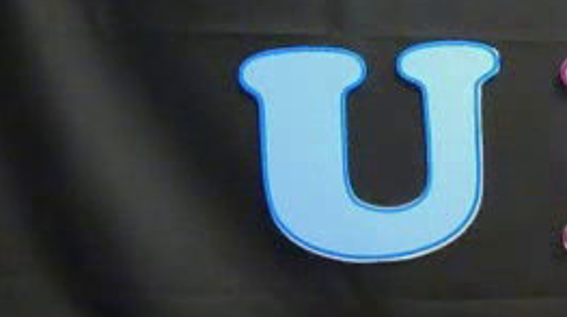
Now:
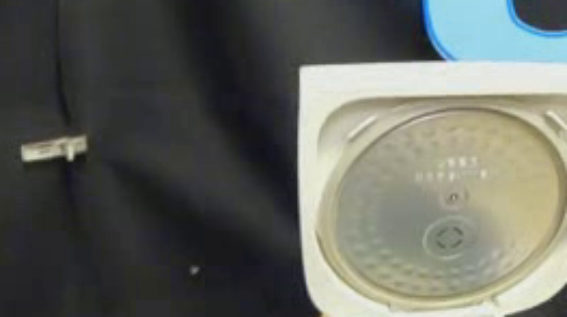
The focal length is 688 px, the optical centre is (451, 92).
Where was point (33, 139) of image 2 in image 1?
out of view
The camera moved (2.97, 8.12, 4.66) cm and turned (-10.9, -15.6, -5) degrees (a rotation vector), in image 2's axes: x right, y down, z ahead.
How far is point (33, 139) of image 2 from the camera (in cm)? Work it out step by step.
Match in image 1: out of view, so can't triangulate
Estimated depth ≈ 84.3 cm
